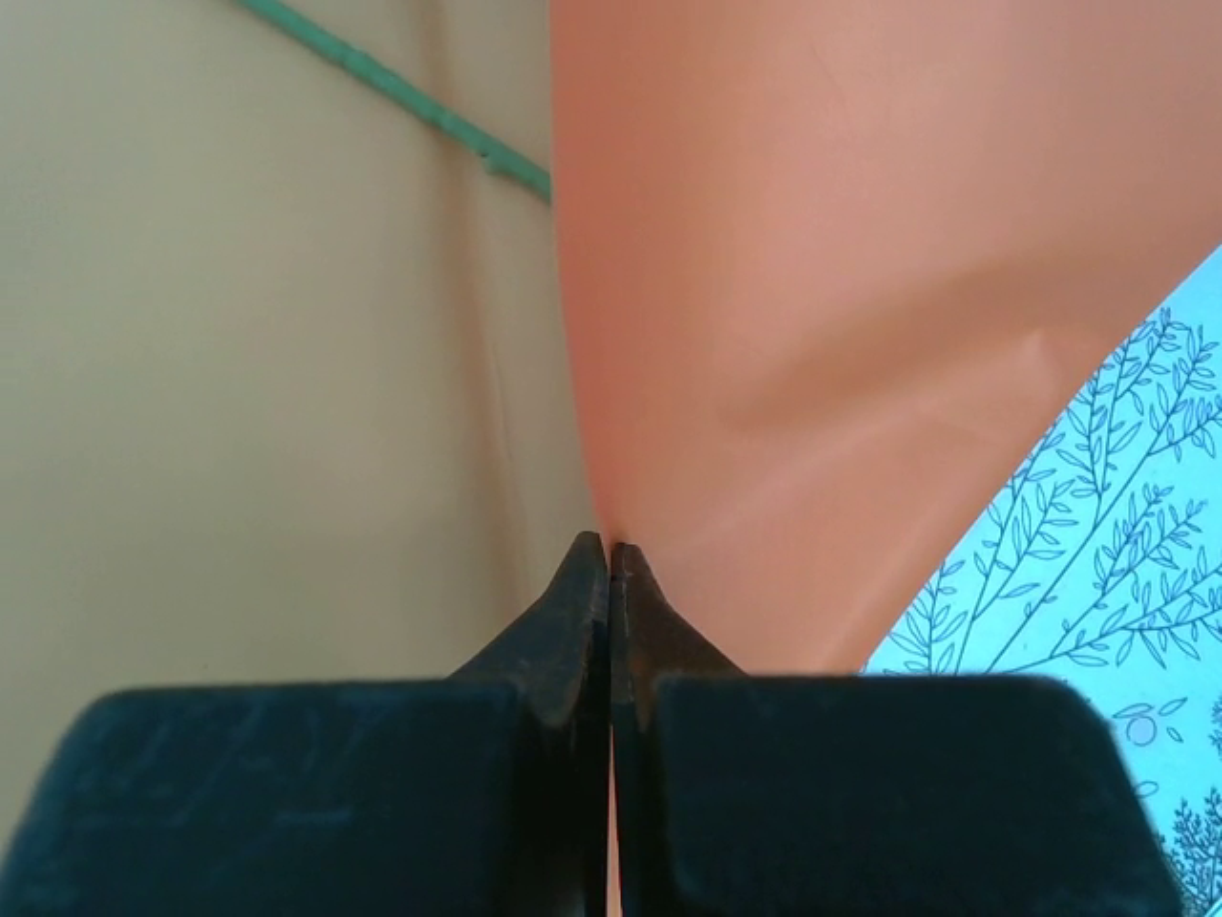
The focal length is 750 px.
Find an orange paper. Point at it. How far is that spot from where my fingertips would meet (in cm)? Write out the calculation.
Where the fingertips would meet: pixel (610, 554), depth ~ 14.9 cm
Orange paper: pixel (863, 228), depth ~ 16.2 cm
Ahead = object depth - fingertip depth = 16.2 - 14.9 = 1.3 cm
Right of the fingertips ~ 5.5 cm
Down from the fingertips ~ -6.9 cm
Distance = sqrt(ahead**2 + right**2 + down**2) = sqrt(1.3**2 + 5.5**2 + (-6.9)**2) = 8.9 cm
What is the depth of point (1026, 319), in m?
0.167
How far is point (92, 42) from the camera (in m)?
0.152
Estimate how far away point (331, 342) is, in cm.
15.8
